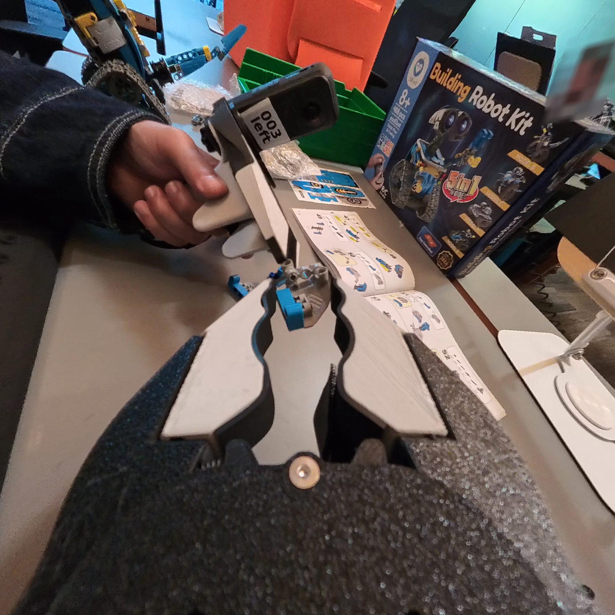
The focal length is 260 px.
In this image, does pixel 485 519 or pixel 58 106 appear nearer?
pixel 485 519

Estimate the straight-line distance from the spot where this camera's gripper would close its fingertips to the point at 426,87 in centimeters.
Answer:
46.7

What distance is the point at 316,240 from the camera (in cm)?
37.0

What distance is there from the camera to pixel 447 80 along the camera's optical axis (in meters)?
0.381

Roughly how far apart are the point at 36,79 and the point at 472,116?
466mm

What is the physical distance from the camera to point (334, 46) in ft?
1.929

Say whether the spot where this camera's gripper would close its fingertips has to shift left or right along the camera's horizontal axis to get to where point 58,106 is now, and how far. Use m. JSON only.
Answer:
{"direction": "left", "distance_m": 0.175}

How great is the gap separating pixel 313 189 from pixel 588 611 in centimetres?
50.7

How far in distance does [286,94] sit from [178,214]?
13.2cm

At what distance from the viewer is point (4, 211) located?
216 millimetres

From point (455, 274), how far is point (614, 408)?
10.59 inches

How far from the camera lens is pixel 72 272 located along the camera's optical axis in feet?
0.748

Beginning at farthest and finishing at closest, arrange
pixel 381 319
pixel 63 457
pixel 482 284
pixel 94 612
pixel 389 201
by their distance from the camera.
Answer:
pixel 389 201, pixel 482 284, pixel 63 457, pixel 381 319, pixel 94 612

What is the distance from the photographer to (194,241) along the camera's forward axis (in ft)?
0.758

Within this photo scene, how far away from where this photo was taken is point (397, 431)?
6.3 cm

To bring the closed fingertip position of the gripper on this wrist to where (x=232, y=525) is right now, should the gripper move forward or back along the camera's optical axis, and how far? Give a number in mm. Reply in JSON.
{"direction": "back", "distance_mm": 108}

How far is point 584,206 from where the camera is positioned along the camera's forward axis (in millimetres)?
299

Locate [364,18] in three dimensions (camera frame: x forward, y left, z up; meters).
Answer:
(0.572, -0.127, 0.641)

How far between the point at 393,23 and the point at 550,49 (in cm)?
77.7

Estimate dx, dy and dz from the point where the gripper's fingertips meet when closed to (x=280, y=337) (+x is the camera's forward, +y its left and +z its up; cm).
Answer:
(10.7, 2.6, -4.5)

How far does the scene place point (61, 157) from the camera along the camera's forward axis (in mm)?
188

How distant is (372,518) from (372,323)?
2.50 inches

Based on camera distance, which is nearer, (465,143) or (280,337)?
(280,337)

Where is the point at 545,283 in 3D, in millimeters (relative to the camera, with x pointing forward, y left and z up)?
(2239, -2070, 210)

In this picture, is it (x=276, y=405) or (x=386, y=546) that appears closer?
(x=386, y=546)

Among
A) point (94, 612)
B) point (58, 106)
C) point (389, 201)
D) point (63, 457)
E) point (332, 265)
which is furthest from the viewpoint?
point (389, 201)

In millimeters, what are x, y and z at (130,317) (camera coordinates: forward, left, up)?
(221, 151, -9)
